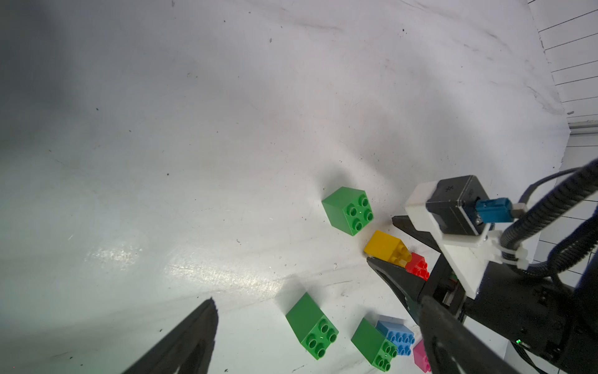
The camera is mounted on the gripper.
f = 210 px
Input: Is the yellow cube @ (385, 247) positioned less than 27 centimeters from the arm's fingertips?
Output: yep
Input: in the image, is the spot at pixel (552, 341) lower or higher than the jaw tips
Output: lower
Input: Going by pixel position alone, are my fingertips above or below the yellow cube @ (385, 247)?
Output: below
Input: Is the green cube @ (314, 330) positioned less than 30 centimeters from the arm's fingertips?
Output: yep
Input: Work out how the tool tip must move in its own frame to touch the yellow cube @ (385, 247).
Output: right 9.1 centimeters / down 8.5 centimeters / forward 13.3 centimeters
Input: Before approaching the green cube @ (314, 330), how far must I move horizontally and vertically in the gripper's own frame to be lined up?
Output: right 0.5 centimeters / down 11.1 centimeters
